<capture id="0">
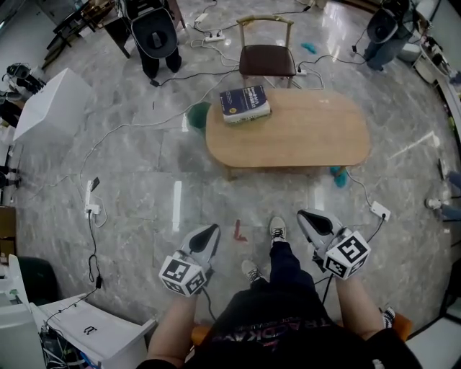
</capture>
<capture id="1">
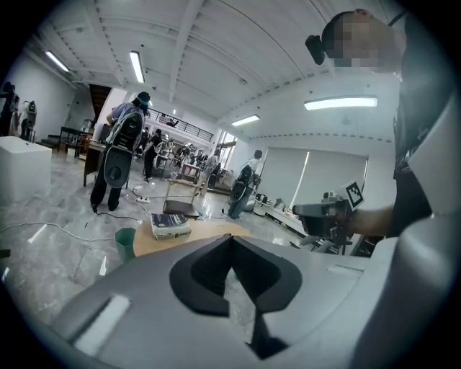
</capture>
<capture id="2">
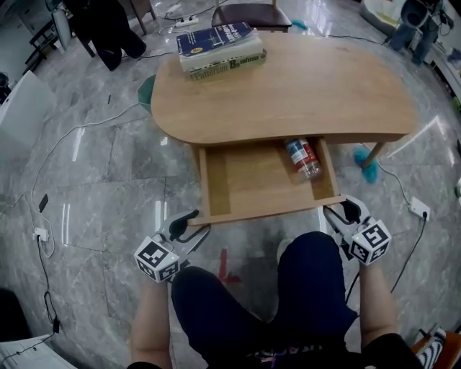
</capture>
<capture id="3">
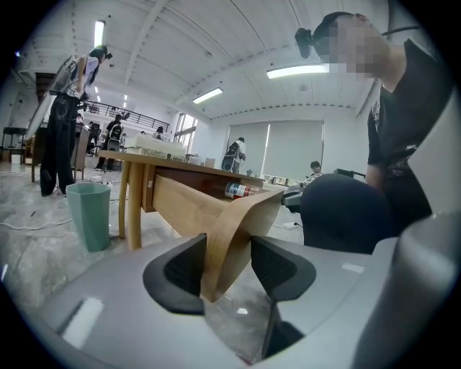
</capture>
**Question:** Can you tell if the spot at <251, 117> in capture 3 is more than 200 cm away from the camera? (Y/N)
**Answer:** Y.

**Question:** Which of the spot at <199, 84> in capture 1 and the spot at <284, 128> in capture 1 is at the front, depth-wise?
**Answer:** Looks like the spot at <199, 84> in capture 1.

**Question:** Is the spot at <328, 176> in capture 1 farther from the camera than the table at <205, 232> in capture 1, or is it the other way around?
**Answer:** My answer is the spot at <328, 176> in capture 1.

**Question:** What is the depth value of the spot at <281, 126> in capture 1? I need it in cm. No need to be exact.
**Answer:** Depth: 308 cm.

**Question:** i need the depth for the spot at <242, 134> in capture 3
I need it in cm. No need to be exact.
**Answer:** It's roughly 415 cm from the lens.

